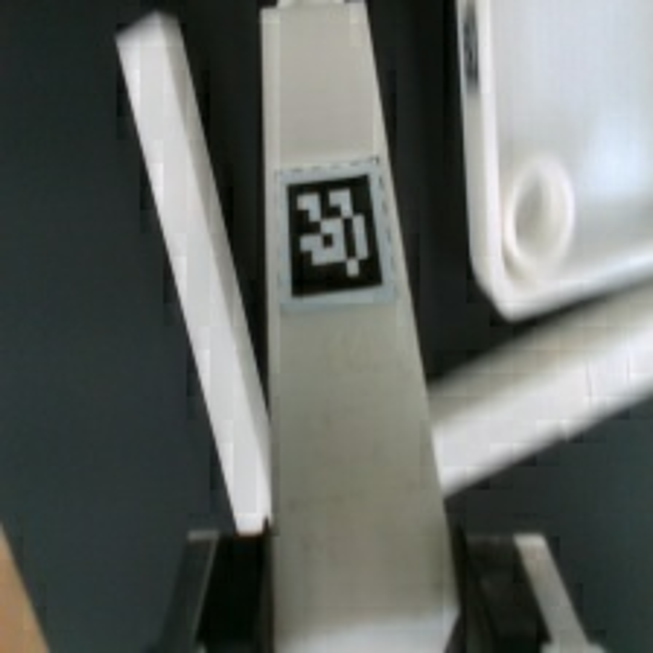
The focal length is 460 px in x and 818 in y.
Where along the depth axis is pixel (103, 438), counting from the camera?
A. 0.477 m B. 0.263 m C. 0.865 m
B
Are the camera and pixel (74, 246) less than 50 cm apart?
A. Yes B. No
A
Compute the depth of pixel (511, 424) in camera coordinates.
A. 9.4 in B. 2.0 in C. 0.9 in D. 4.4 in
A
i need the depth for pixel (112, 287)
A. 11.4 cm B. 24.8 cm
B
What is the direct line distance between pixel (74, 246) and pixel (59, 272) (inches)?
0.5 in
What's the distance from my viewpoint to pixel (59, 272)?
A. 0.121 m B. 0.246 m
B
